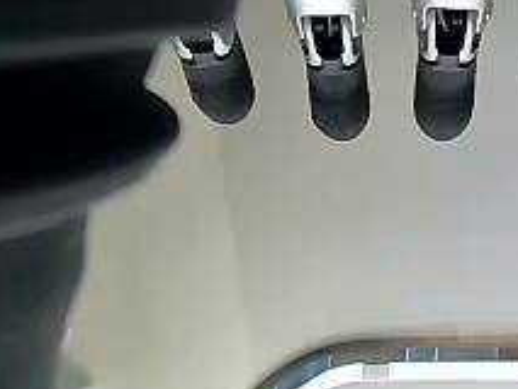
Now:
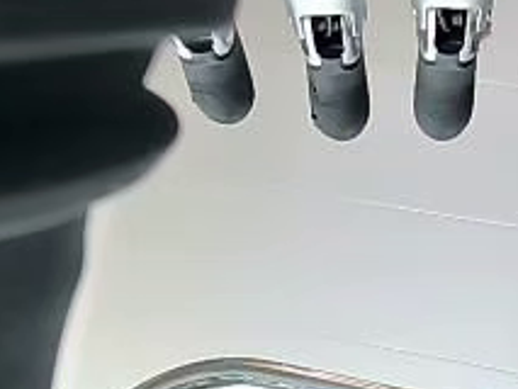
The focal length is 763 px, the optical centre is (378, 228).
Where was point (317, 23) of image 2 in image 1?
on the gripper
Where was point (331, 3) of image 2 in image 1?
on the gripper
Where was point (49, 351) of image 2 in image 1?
on the gripper
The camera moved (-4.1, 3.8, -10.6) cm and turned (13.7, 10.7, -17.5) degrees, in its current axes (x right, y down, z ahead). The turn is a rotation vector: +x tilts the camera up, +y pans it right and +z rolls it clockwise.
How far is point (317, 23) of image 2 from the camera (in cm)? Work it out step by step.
Match in image 1: it moves with the camera, so can't triangulate
Depth ≈ 16.4 cm
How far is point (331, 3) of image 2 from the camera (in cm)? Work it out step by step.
Match in image 1: it moves with the camera, so can't triangulate
Depth ≈ 15.9 cm
